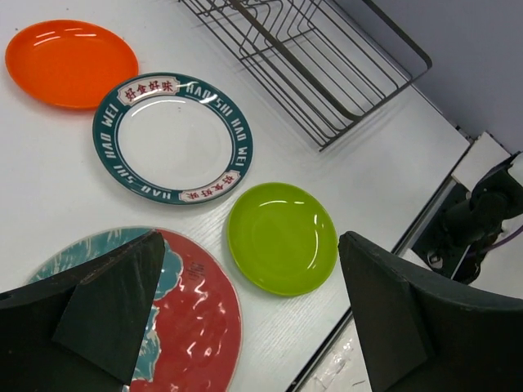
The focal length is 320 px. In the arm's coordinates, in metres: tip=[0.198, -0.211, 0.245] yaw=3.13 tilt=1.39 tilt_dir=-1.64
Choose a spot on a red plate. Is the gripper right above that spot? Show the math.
Red plate: pixel (188, 318)
Going straight down, the gripper lands at: (193, 311)
Offset right in the picture ≈ -0.004 m
Offset up in the picture ≈ -0.006 m
Picture right, in the arm's axes = (cos(yaw), sin(yaw)) = (cos(3.13), sin(3.13)) = (-1.000, 0.012)
Picture up, in the arm's axes = (-sin(yaw), cos(yaw)) = (-0.012, -1.000)
Move = offset right · picture right + offset up · picture up = -0.004 · (-1.000, 0.012) + (-0.006) · (-0.012, -1.000) = (0.004, 0.006) m
Target = tip + move = (0.198, -0.211) + (0.004, 0.006) = (0.202, -0.205) m
Length of the move = √(0.004² + 0.006²) = 0.007 m
Lined up (within 0.02 m)? 0.007 < 0.02, so yes
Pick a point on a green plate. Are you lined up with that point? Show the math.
Green plate: pixel (282, 237)
Going straight down, the gripper lands at: (193, 311)
Offset right in the picture ≈ 0.105 m
Offset up in the picture ≈ 0.099 m
Picture right, in the arm's axes = (cos(yaw), sin(yaw)) = (cos(3.13), sin(3.13)) = (-1.000, 0.012)
Picture up, in the arm's axes = (-sin(yaw), cos(yaw)) = (-0.012, -1.000)
Move = offset right · picture right + offset up · picture up = 0.105 · (-1.000, 0.012) + 0.099 · (-0.012, -1.000) = (-0.106, -0.098) m
Target = tip + move = (0.198, -0.211) + (-0.106, -0.098) = (0.092, -0.309) m
Length of the move = √((-0.106)² + (-0.098)²) = 0.144 m
Lined up (within 0.02 m)? 0.144 ≥ 0.02, so no
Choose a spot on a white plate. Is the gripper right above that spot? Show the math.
White plate: pixel (172, 137)
Going straight down, the gripper lands at: (193, 311)
Offset right in the picture ≈ -0.050 m
Offset up in the picture ≈ 0.218 m
Picture right, in the arm's axes = (cos(yaw), sin(yaw)) = (cos(3.13), sin(3.13)) = (-1.000, 0.012)
Picture up, in the arm's axes = (-sin(yaw), cos(yaw)) = (-0.012, -1.000)
Move = offset right · picture right + offset up · picture up = -0.050 · (-1.000, 0.012) + 0.218 · (-0.012, -1.000) = (0.047, -0.219) m
Target = tip + move = (0.198, -0.211) + (0.047, -0.219) = (0.245, -0.430) m
Length of the move = √(0.047² + (-0.219)²) = 0.224 m
Lined up (within 0.02 m)? 0.224 ≥ 0.02, so no
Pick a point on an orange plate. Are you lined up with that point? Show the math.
Orange plate: pixel (69, 60)
Going straight down, the gripper lands at: (193, 311)
Offset right in the picture ≈ -0.196 m
Offset up in the picture ≈ 0.307 m
Picture right, in the arm's axes = (cos(yaw), sin(yaw)) = (cos(3.13), sin(3.13)) = (-1.000, 0.012)
Picture up, in the arm's axes = (-sin(yaw), cos(yaw)) = (-0.012, -1.000)
Move = offset right · picture right + offset up · picture up = -0.196 · (-1.000, 0.012) + 0.307 · (-0.012, -1.000) = (0.192, -0.309) m
Target = tip + move = (0.198, -0.211) + (0.192, -0.309) = (0.390, -0.520) m
Length of the move = √(0.192² + (-0.309)²) = 0.364 m
Lined up (within 0.02 m)? 0.364 ≥ 0.02, so no
